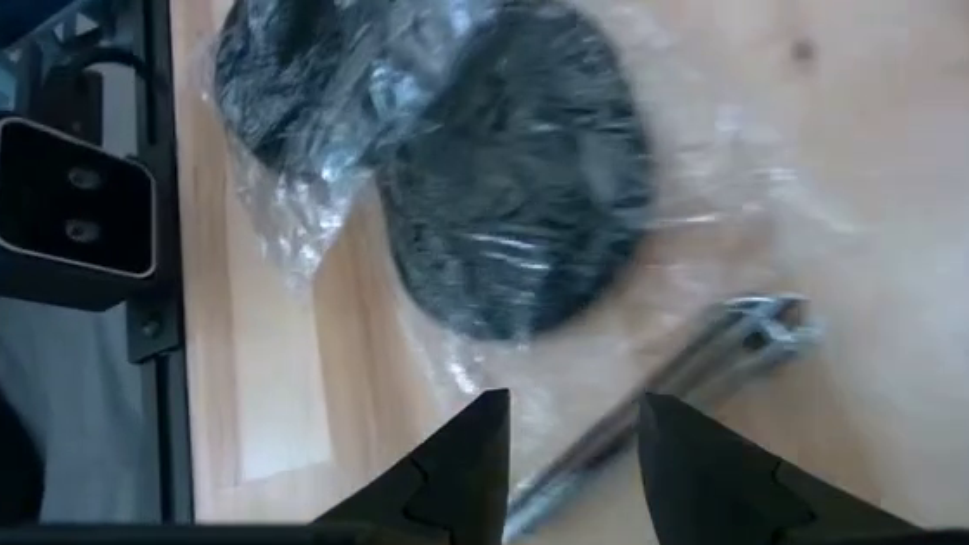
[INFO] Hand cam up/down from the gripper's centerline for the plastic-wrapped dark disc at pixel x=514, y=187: up
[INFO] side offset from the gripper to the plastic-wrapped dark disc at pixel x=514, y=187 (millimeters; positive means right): -12
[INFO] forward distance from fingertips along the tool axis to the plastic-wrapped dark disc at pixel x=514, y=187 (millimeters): 48
